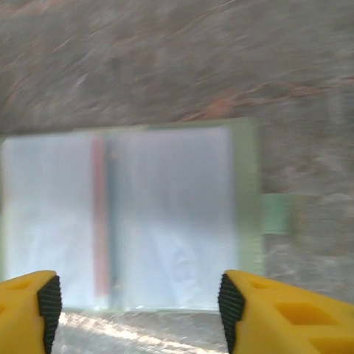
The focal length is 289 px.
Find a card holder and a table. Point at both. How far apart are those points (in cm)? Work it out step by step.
Card holder: pixel (121, 214), depth ≈ 15.9 cm
Table: pixel (121, 59), depth ≈ 16.8 cm
Gap across the image ≈ 8.9 cm
Depth gap = 16.8 - 15.9 = 0.9 cm
Distance = √(gap across the image² + depth gap²) = √(8.9² + 0.9²) = 8.9 cm
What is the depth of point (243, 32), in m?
0.160
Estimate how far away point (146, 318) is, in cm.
16.1
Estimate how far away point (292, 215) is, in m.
0.154
